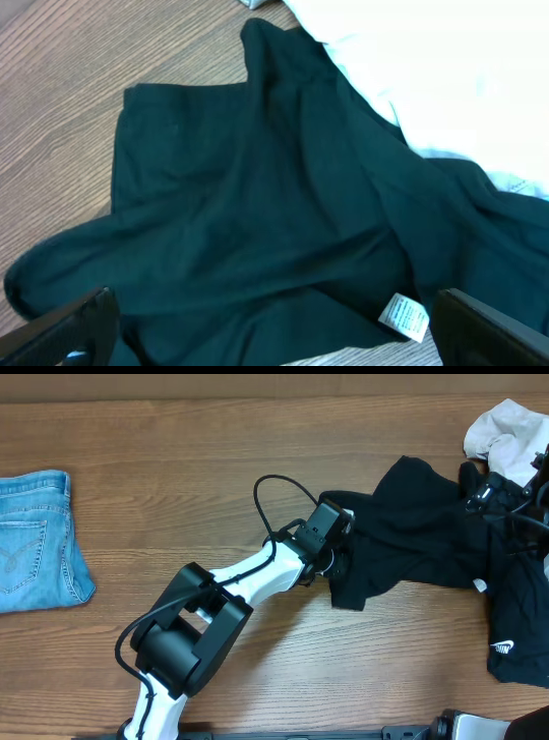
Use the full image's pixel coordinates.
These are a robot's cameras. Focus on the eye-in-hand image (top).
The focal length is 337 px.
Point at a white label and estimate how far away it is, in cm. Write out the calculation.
Location: (404, 317)
Endpoints: (397, 334), (415, 301)
Size in the image = √((415 - 397)² + (334 - 301)²) = 38 px
True size ≈ 2.8 cm
Depth = focal length · true size / size in the image = 337 · 2.8 / 38 = 24.8 cm
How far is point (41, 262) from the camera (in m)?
0.33
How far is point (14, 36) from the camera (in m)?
0.38
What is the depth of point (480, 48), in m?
0.21
